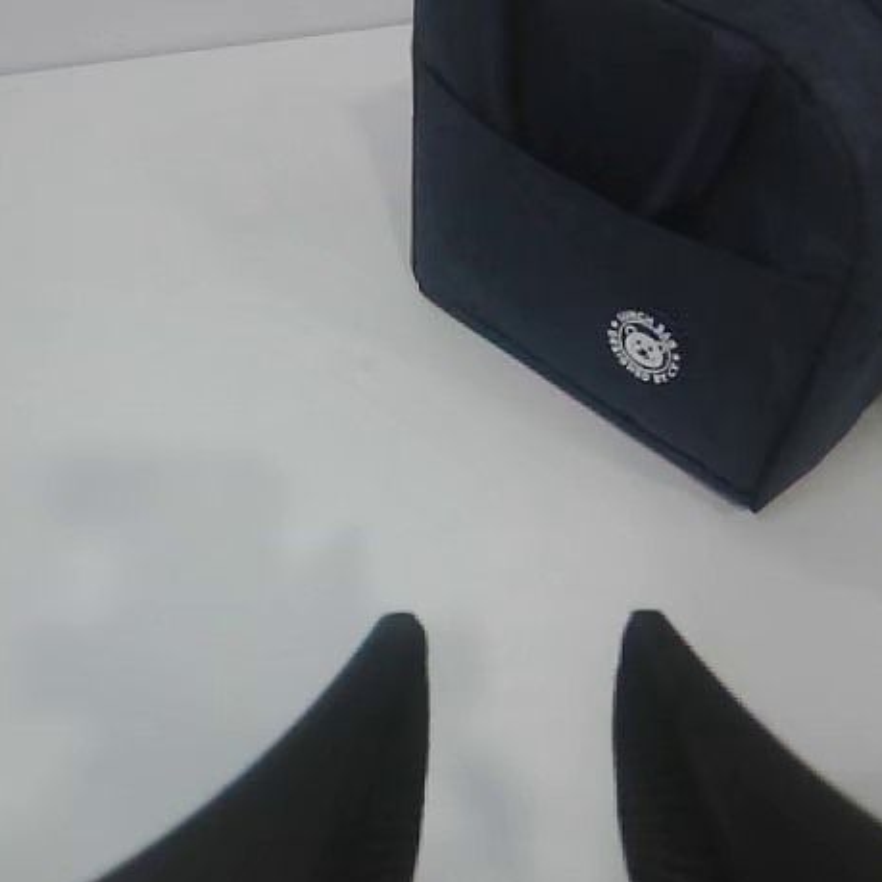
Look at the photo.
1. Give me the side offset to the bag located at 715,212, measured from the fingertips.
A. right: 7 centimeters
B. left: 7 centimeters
A
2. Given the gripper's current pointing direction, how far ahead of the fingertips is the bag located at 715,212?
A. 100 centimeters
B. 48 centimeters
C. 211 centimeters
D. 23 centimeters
D
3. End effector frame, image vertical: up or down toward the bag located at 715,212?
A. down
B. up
B
